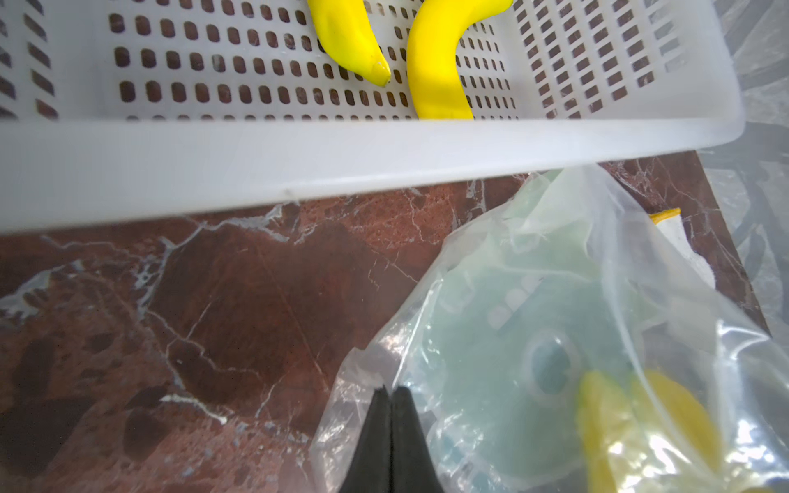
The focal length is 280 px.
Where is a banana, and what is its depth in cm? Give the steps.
Position in the image: (346, 36)
Opposite edges: (326, 51), (373, 32)
Apparent span = sqrt((373 - 326)^2 + (51 - 32)^2) = 51 px
True span ≈ 2.8 cm
Distance from the camera = focal length * true span / apparent span = 280 * 2.8 / 51 = 15.4 cm
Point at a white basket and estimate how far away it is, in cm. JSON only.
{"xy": [626, 65], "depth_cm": 18.6}
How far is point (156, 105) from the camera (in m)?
0.125
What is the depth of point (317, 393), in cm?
13.8
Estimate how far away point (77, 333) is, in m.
0.108
